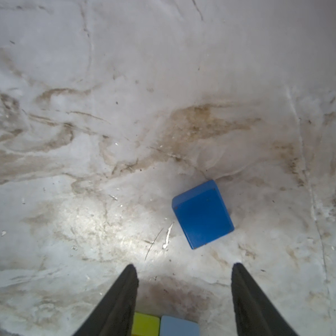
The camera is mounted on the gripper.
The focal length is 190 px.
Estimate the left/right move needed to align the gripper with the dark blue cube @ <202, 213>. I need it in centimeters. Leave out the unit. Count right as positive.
1.2
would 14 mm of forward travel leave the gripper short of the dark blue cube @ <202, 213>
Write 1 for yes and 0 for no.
1
